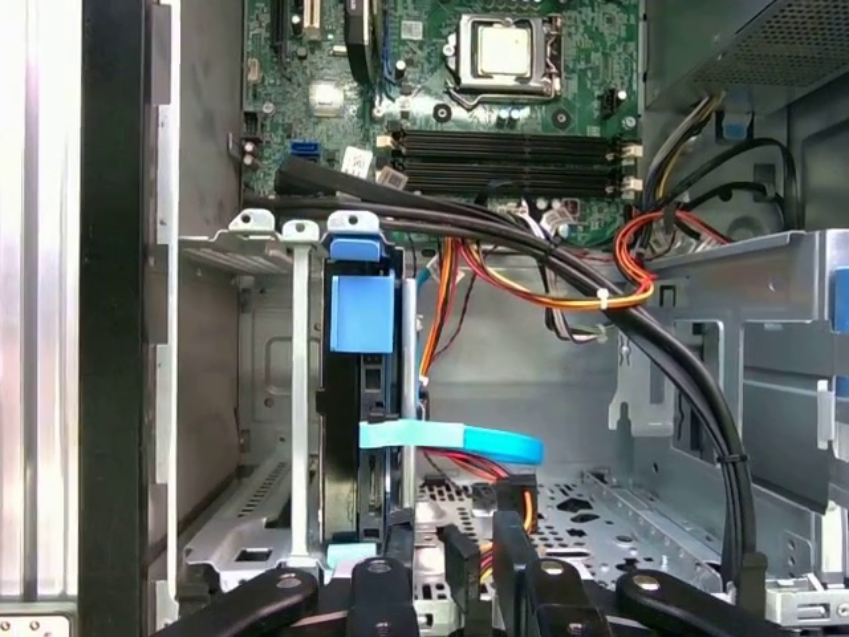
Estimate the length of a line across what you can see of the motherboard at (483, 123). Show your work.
True span: about 24.3 cm
Edges: (244, 123), (638, 123)
Span in the image = 638 - 244 = 394 px
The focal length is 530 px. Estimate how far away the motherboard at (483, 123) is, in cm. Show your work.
Distance = focal length * true span / span in the image = 530 * 24.3 / 394 = 32.7 cm
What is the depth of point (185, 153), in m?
0.230
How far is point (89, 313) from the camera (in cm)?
15.8
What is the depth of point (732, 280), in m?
0.240
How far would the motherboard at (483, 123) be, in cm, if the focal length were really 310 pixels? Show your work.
Distance = focal length * true span / span in the image = 310 * 24.3 / 394 = 19.1 cm
